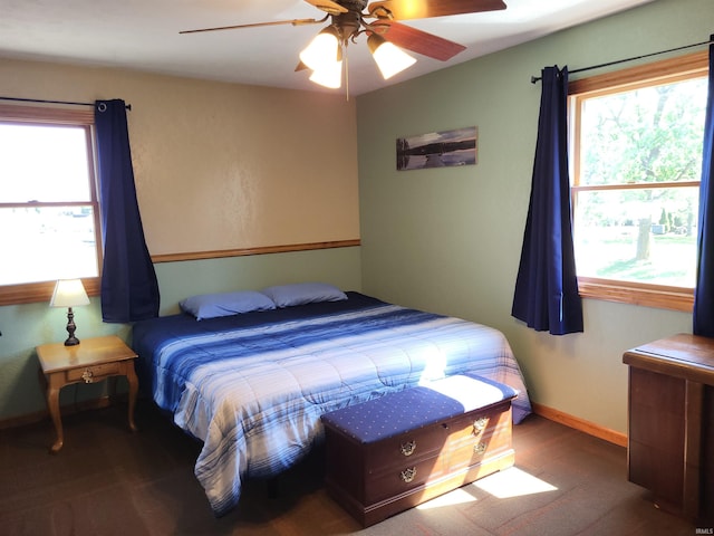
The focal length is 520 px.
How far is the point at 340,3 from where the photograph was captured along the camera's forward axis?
1.95 m

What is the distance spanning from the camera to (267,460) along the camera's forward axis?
233 cm

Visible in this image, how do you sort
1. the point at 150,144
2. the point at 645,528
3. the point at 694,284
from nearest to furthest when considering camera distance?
the point at 645,528 < the point at 694,284 < the point at 150,144

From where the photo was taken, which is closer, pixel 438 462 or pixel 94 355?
pixel 438 462

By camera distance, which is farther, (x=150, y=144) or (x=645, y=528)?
(x=150, y=144)

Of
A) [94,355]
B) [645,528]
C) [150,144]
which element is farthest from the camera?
[150,144]

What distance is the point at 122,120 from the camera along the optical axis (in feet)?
11.9

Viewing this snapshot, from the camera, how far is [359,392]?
2.64 metres

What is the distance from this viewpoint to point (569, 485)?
8.50 ft

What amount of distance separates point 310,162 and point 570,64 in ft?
7.52

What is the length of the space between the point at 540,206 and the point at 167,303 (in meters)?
2.76

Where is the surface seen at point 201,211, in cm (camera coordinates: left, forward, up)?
(122, 412, 44)

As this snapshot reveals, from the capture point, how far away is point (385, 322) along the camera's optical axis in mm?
3574

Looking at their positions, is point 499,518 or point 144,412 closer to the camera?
point 499,518

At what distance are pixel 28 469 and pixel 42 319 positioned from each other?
1.05 m

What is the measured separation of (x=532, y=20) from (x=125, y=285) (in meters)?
3.08

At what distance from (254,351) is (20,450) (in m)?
1.56

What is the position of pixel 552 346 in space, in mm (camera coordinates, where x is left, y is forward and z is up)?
(-1247, 3342, -501)

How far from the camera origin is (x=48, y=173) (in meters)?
3.58

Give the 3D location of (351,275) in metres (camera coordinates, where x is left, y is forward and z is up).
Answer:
(0.05, 4.95, -0.07)

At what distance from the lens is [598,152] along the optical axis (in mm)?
3100

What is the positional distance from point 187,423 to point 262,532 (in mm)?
651

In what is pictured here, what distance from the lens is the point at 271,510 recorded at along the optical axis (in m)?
2.43
